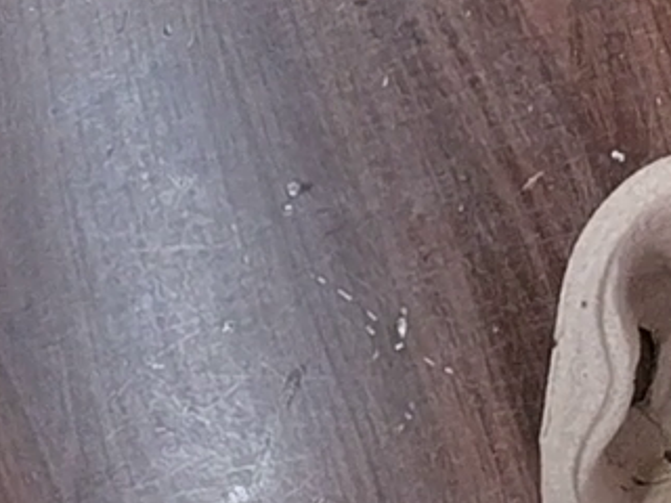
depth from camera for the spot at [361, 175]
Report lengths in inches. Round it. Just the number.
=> 8
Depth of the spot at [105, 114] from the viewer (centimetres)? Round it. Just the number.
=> 21
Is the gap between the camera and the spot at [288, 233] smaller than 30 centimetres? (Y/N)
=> Y
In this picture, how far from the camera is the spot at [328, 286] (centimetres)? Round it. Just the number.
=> 20
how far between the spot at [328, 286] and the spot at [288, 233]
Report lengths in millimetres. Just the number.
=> 18
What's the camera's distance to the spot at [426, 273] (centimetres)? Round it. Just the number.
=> 19
